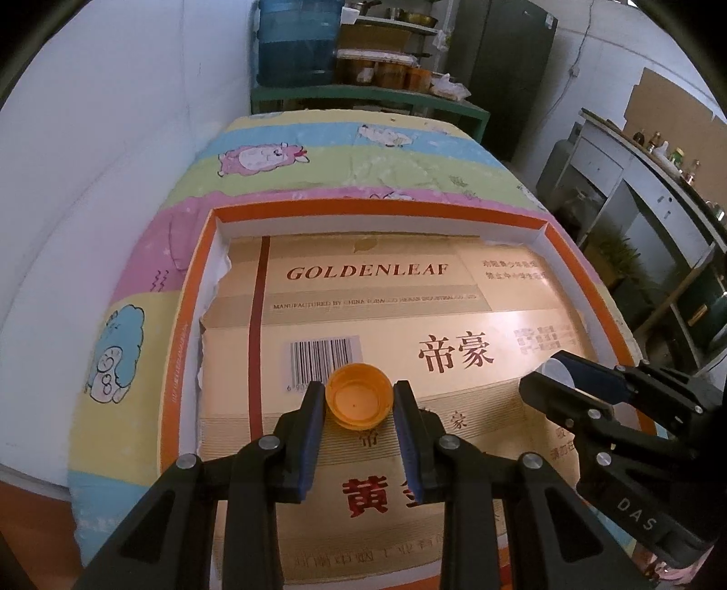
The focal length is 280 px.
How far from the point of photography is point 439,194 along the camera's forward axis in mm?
275

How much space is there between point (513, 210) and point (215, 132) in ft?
1.690

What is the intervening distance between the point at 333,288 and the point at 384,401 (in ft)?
0.270

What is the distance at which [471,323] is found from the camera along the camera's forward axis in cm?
16.9

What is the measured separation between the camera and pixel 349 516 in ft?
0.342

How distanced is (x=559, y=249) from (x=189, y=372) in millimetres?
305

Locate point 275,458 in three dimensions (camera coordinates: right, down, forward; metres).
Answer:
(-0.025, 0.042, 0.073)

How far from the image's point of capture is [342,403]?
0.121 meters

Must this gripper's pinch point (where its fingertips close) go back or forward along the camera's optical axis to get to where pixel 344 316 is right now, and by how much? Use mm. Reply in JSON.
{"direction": "forward", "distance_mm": 31}

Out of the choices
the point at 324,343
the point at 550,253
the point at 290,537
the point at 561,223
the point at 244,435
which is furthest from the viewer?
the point at 561,223

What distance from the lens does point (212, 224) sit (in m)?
0.167

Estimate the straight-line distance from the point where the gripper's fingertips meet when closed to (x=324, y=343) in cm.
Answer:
3.3

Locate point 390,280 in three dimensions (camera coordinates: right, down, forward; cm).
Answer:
(2.0, -2.5, 18.4)

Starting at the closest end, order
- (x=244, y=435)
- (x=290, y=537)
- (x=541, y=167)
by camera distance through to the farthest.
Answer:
(x=290, y=537)
(x=244, y=435)
(x=541, y=167)

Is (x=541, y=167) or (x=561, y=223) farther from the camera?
(x=541, y=167)

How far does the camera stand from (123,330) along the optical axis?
0.142 m

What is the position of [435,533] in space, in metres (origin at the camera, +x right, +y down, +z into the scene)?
(0.037, 0.104, 0.101)

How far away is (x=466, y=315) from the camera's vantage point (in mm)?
172

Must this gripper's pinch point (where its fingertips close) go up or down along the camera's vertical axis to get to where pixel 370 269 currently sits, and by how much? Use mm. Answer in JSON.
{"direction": "up", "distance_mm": 68}

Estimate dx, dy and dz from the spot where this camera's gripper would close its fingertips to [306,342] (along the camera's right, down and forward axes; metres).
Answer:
(-0.028, -0.021, 0.017)

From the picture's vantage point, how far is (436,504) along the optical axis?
0.360 ft

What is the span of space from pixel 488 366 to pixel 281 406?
119 millimetres

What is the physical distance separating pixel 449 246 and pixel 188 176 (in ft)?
1.032

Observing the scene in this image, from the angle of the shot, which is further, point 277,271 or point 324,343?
point 277,271

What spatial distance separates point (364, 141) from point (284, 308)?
320 mm

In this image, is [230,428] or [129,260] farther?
[129,260]

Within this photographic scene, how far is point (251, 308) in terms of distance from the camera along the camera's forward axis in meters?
0.159
